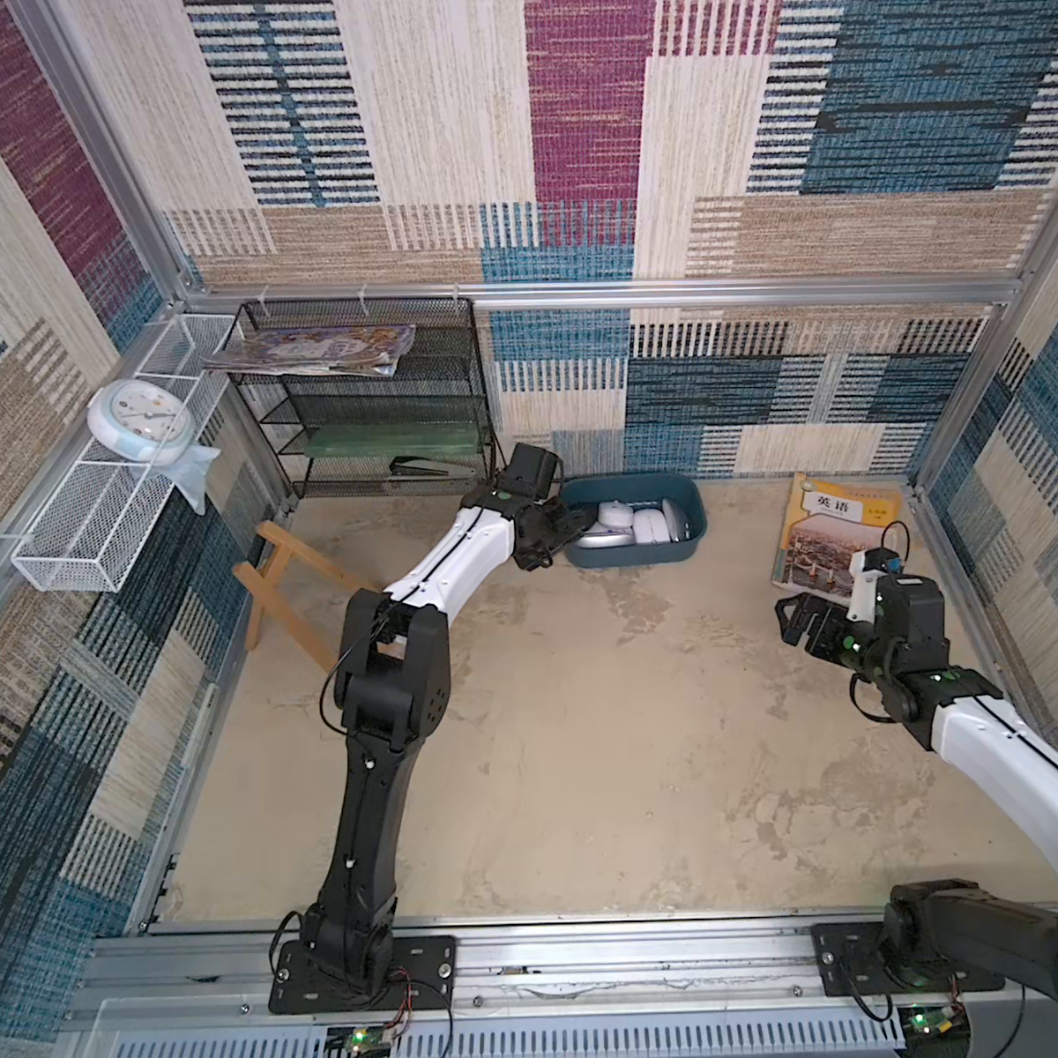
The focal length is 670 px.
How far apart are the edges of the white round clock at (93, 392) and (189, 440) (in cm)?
10.3
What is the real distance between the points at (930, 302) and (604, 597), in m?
0.661
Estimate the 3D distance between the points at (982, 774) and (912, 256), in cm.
72.5
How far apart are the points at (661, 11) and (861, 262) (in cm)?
42.4
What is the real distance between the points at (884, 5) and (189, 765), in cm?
127.2
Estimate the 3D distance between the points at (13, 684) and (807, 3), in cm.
107.9
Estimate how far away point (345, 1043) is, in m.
0.718
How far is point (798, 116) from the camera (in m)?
0.795
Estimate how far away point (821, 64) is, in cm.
75.4
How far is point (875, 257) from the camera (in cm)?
93.9
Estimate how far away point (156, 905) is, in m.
0.813
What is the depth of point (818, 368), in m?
1.089
